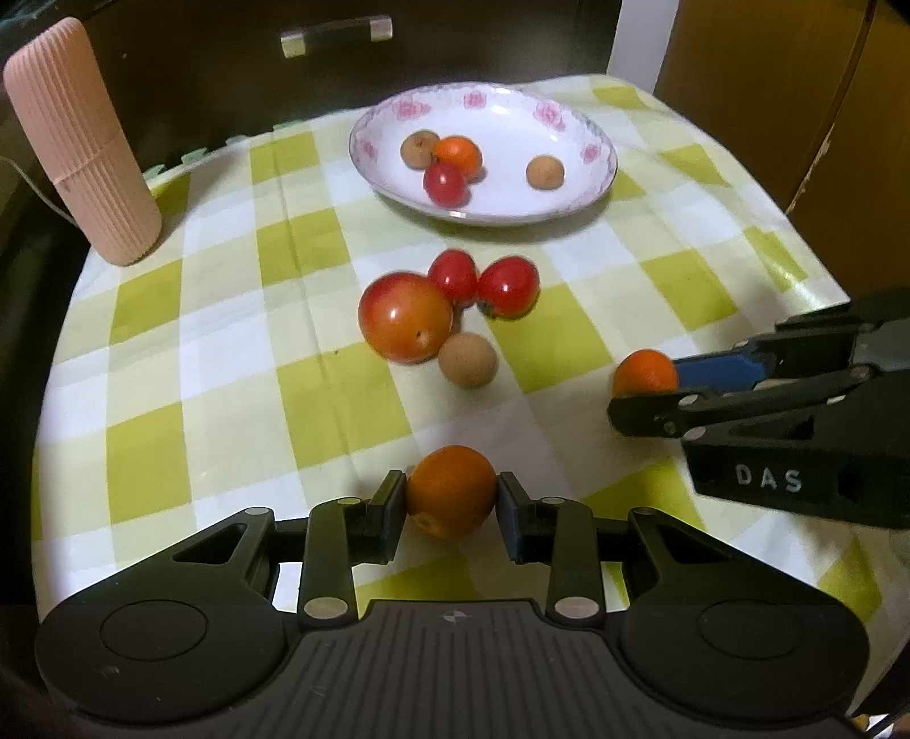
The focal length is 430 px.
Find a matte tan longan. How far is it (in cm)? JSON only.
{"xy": [467, 359], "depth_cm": 19.1}
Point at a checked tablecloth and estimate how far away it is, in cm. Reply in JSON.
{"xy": [226, 341], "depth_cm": 20.8}
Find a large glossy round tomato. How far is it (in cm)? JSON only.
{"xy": [404, 316], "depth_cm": 18.3}
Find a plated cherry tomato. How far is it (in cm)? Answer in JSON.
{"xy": [445, 183], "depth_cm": 23.5}
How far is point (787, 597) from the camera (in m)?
0.050
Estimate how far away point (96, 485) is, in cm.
16.2
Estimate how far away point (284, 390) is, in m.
0.198
